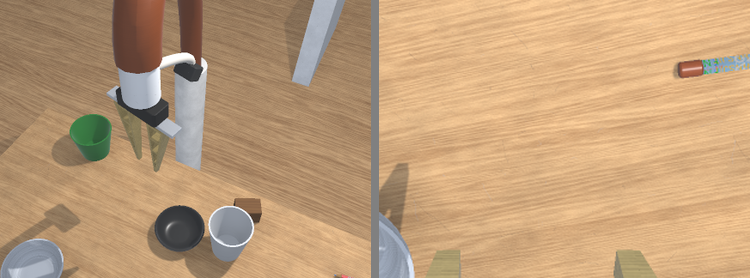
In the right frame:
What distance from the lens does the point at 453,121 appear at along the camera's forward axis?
40.5cm

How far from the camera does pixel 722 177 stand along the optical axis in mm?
445

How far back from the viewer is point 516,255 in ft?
1.53

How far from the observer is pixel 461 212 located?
44.3cm

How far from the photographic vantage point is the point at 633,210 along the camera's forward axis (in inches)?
17.85

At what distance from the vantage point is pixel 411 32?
37.1cm

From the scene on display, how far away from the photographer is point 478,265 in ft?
1.54

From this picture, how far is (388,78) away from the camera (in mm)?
385
